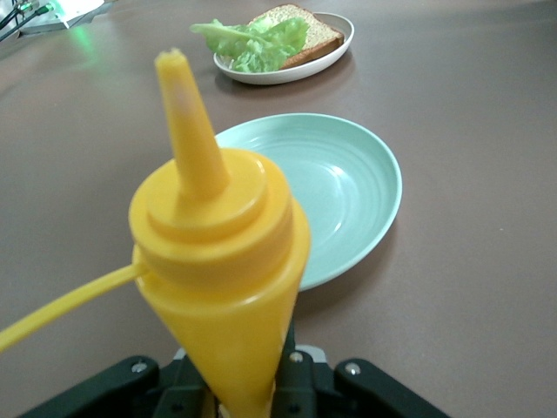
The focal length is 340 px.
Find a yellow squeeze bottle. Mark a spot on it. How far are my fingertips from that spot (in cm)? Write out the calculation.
Where the fingertips would meet: pixel (258, 333), depth ~ 16.4 cm
Yellow squeeze bottle: pixel (219, 226), depth ~ 6.3 cm
Ahead = object depth - fingertip depth = 6.3 - 16.4 = -10.1 cm
Right of the fingertips ~ -0.1 cm
Down from the fingertips ~ -5.7 cm
Total distance = sqrt(ahead**2 + right**2 + down**2) = sqrt((-10.1)**2 + (-0.1)**2 + (-5.7)**2) = 11.6 cm
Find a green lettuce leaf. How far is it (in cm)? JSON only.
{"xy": [258, 47], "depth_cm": 43.9}
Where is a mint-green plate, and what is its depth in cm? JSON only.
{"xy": [341, 171], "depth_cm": 29.4}
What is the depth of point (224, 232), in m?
0.06
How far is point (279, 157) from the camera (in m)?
0.32
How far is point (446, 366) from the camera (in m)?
0.18
